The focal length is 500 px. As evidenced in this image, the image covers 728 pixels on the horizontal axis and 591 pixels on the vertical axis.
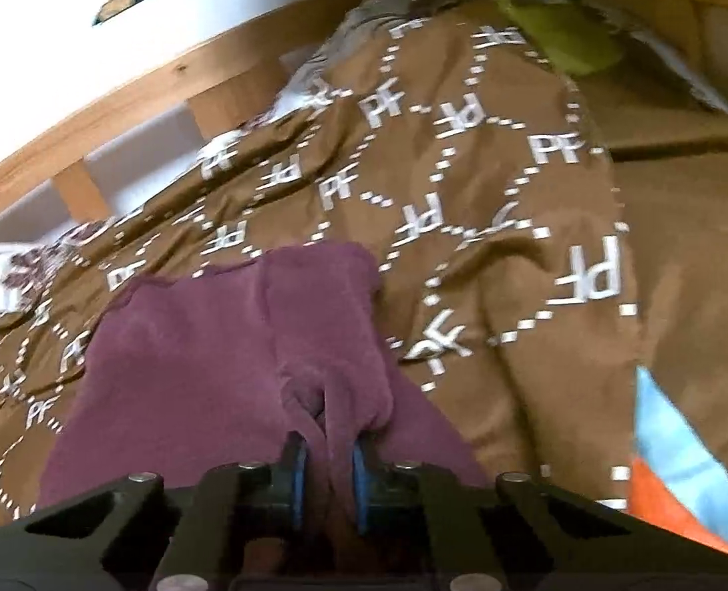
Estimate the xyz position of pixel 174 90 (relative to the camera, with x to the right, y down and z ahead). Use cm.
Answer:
(-21.1, -23.7, 50.8)

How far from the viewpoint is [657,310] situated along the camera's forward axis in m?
0.170

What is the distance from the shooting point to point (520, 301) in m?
0.212

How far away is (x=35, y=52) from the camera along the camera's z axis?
1.567 ft

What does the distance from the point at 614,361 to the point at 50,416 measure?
39.0 cm

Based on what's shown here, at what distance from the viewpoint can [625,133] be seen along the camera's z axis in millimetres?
246

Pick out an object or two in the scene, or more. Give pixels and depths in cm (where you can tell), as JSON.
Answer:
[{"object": "purple garment", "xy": [192, 370]}, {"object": "brown bedspread", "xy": [459, 183], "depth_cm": 29.1}, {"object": "wooden bed rail", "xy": [25, 157], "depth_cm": 48.2}]

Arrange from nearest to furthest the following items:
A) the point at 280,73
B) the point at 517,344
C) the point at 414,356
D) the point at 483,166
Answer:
the point at 517,344, the point at 414,356, the point at 483,166, the point at 280,73

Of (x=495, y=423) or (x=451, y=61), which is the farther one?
(x=451, y=61)

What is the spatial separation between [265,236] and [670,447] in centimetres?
30.1

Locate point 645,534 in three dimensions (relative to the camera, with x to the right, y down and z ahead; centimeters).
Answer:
(4.6, 3.7, 6.4)

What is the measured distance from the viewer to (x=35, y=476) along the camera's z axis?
0.964ft

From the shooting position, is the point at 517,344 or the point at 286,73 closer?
the point at 517,344

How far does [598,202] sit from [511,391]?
0.094 m

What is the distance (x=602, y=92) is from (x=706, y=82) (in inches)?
3.62

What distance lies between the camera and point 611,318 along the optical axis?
17.8cm

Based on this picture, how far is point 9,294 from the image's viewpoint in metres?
0.481

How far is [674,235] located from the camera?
191 mm
